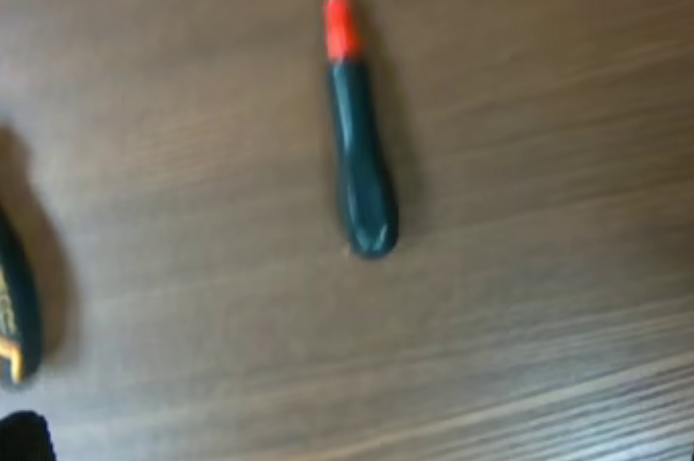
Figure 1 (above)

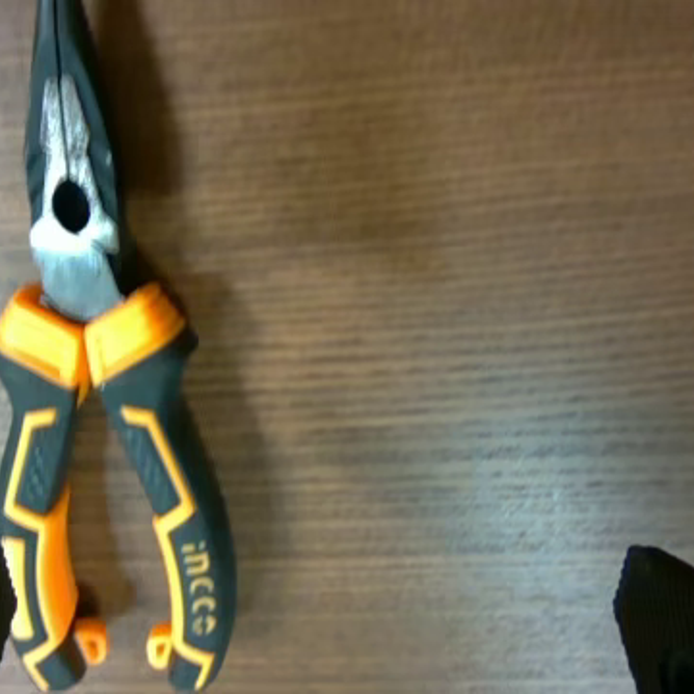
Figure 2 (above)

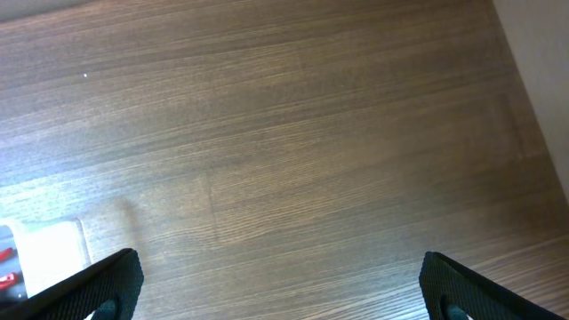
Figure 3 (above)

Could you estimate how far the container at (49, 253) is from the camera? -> 37.0 cm.
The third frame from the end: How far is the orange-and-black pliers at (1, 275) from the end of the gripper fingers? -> 20.7 cm.
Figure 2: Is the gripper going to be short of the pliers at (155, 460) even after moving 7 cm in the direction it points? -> No.
